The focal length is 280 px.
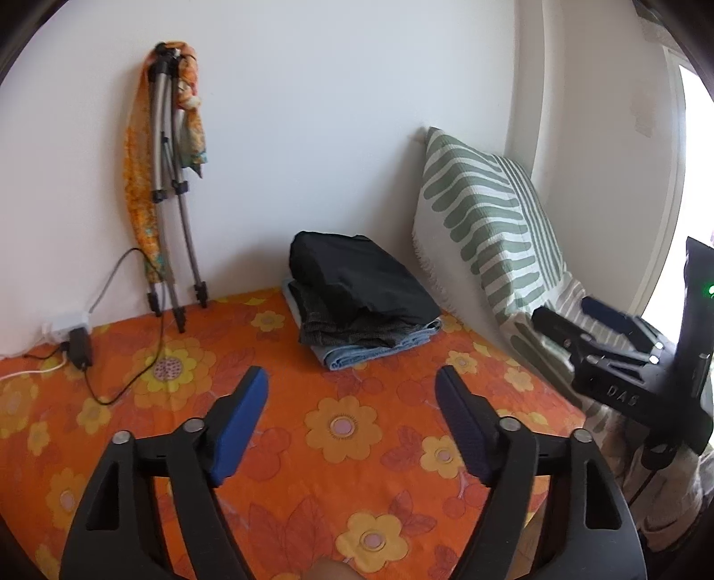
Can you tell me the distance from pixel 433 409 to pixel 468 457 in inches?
12.91

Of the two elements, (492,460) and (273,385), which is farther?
(273,385)

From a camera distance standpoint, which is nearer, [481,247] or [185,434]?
[185,434]

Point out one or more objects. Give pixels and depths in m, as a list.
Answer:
- orange scarf (138, 178): 0.315 m
- orange floral sheet (313, 446): 0.300 m

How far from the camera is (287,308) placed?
0.551 m

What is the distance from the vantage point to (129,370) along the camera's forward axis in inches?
13.05

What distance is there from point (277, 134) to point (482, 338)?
593 millimetres

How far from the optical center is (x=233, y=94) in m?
0.359

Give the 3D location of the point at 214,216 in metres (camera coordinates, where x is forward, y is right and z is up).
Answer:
(0.464, -0.266, 0.154)

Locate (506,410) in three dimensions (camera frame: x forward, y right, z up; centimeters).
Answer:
(37.2, 25.1, -18.6)

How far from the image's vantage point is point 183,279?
481 mm

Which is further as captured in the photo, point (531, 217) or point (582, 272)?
point (582, 272)

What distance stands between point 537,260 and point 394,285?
59.0 cm

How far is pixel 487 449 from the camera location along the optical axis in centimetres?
6.6

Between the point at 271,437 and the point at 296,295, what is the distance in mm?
269

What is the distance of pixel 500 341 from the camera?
57.5 cm

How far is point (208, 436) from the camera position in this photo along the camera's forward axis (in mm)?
70

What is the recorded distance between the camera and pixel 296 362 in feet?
1.393
